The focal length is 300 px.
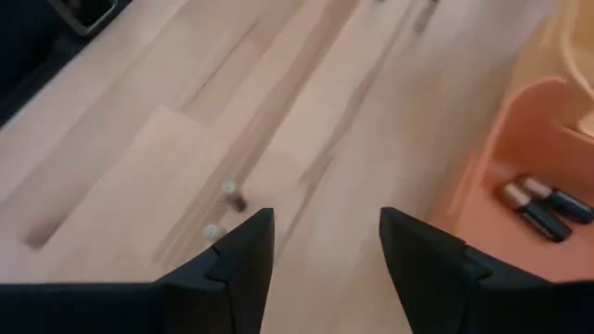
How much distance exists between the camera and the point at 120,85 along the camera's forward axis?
236mm

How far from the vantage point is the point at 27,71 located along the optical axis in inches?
9.25

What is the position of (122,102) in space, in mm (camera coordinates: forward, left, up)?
(231, 136, 52)

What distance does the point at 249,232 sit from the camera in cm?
8.4

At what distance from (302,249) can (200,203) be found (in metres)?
0.076

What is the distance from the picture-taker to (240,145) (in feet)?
0.729

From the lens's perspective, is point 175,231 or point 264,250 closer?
point 264,250

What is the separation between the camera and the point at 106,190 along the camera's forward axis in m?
0.205

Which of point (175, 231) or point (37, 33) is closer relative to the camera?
point (175, 231)

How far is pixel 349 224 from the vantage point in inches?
8.04

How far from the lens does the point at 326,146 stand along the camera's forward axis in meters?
0.225

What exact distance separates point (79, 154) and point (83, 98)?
0.048 meters

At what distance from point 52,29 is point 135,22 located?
6.2cm

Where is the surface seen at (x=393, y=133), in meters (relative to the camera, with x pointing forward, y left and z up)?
(0.231, -0.074, 0.028)

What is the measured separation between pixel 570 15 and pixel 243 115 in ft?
0.697

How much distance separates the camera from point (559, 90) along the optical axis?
162 millimetres

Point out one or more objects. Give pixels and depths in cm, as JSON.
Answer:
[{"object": "orange tray", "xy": [520, 158], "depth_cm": 20.1}]

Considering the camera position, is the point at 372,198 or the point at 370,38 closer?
the point at 372,198
